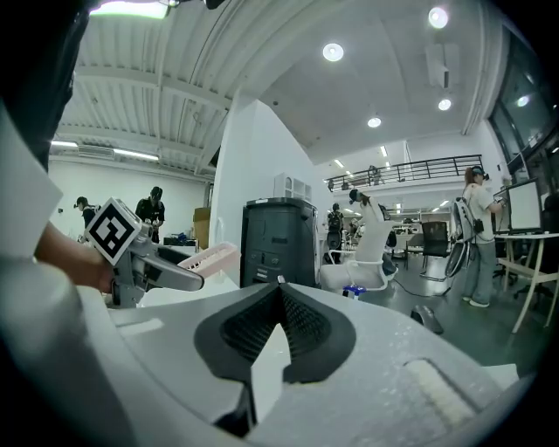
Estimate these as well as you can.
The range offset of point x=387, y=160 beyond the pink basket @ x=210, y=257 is 14 ft.
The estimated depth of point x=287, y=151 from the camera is 9 ft.
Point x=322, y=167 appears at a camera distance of 22 ft.
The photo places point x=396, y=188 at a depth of 13 ft.
